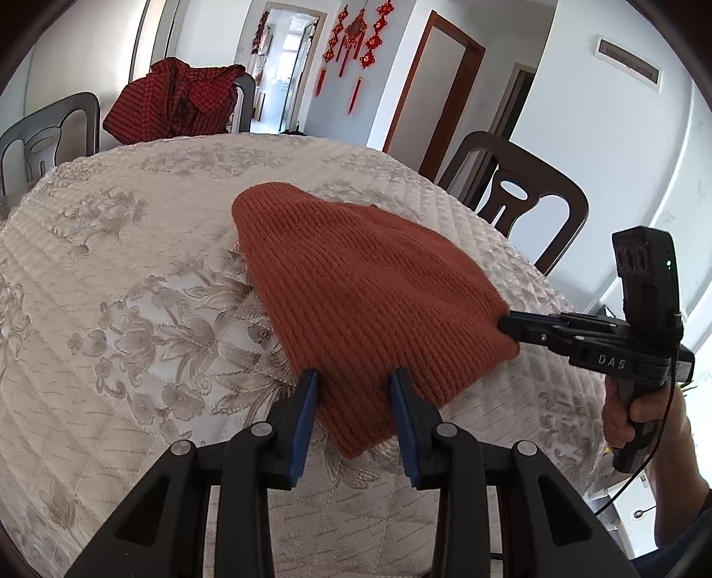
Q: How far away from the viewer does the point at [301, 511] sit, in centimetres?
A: 9.0 centimetres.
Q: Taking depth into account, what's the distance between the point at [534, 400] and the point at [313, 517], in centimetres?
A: 17.5 centimetres.
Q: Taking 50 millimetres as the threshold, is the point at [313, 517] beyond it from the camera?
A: Yes.
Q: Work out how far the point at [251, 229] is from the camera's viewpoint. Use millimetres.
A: 160 millimetres.
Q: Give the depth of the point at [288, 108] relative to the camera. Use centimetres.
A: 260.4 centimetres.
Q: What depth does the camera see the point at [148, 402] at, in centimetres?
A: 10.0 centimetres.
